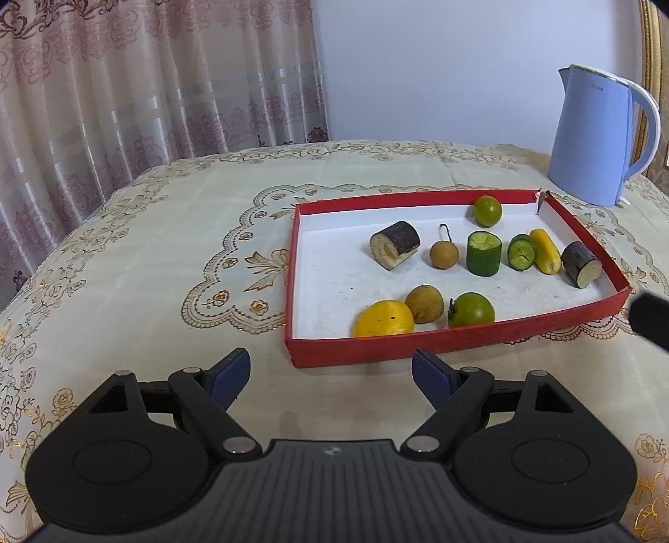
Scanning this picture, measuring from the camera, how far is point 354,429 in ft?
0.59

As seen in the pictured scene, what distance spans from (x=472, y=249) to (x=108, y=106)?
94.3cm

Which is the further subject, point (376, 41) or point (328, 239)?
point (376, 41)

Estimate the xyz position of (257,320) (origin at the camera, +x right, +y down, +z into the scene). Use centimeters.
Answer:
(-6.3, 3.6, 25.9)

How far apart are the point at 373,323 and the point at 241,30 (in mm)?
1110

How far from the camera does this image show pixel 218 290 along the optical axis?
11.57 inches

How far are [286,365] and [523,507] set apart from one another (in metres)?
0.20

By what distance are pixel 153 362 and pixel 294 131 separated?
1224mm

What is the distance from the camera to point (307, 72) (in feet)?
3.72

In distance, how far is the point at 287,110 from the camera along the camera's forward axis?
1.15m

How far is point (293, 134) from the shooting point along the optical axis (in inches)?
48.56

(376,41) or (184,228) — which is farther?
(376,41)

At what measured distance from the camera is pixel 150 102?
0.68 metres

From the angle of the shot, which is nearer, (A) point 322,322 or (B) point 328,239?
(A) point 322,322

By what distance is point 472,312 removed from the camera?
0.671ft

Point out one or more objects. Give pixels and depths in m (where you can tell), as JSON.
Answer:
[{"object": "blue electric kettle", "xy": [594, 138]}, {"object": "red tray", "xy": [376, 349], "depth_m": 0.202}, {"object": "embroidered cream cloth", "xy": [167, 251], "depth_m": 0.359}, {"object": "yellow fruit", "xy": [384, 318], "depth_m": 0.215}]

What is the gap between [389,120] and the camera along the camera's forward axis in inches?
46.22

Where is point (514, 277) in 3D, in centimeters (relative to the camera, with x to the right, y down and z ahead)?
(17.7, 0.0, 26.8)
